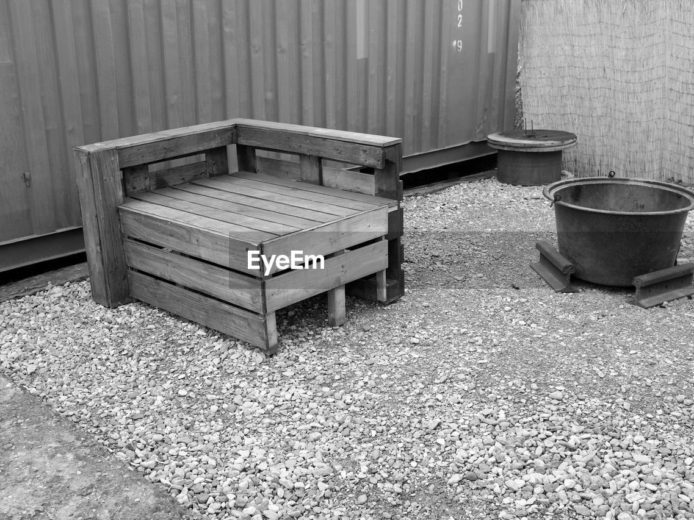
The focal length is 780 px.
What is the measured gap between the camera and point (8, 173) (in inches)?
186

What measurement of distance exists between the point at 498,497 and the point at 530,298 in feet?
6.75

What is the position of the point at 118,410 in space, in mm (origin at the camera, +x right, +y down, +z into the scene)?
(-1019, 673, 3489)

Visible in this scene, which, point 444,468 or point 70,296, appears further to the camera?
point 70,296

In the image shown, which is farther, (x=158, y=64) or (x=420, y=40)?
(x=420, y=40)

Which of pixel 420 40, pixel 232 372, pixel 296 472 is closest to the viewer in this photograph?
pixel 296 472

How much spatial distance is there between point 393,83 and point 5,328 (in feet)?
13.2

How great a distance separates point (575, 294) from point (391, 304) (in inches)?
45.1

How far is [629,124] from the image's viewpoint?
740 centimetres

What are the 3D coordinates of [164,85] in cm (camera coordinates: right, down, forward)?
(-126, -121, 538)

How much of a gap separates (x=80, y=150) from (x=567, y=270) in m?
2.93

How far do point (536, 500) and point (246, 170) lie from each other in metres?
3.14

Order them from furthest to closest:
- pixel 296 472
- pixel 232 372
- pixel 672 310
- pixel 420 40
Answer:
pixel 420 40 → pixel 672 310 → pixel 232 372 → pixel 296 472

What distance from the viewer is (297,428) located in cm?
333

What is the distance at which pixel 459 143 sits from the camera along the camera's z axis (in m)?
7.86

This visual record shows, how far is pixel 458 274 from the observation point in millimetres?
5192

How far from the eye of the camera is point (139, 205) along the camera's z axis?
442cm

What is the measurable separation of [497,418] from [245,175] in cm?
249

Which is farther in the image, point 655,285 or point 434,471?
point 655,285

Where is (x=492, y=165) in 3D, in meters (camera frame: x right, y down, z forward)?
(1.57, -1.02, 8.40)

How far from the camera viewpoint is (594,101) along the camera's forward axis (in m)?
7.59

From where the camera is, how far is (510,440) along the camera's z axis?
318 centimetres

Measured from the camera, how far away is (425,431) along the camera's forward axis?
3.28 metres
